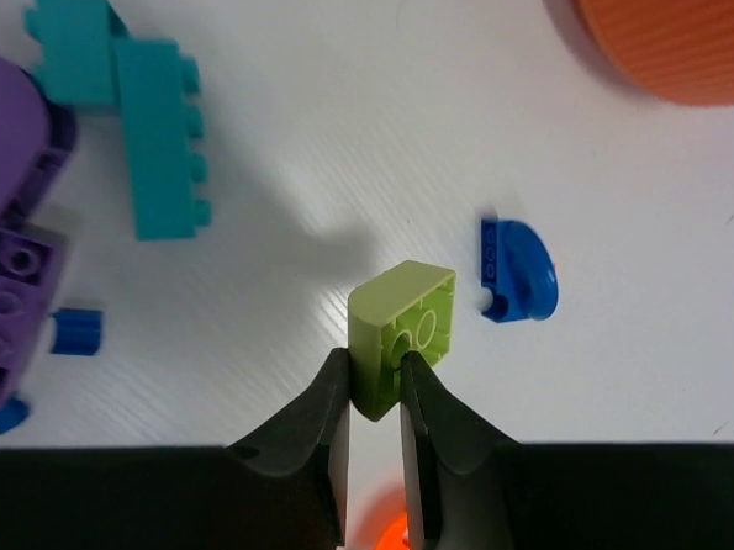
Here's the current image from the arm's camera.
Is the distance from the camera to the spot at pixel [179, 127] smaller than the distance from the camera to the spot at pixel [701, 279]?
Yes
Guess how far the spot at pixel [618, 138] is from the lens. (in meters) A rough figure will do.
0.24 m
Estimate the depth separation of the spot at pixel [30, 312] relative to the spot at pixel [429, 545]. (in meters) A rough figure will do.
0.11 m
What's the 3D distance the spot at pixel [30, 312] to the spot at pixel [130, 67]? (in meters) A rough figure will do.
0.09 m
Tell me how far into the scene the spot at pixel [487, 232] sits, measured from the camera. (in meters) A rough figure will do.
0.22 m
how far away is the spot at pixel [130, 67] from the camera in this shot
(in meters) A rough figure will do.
0.16 m
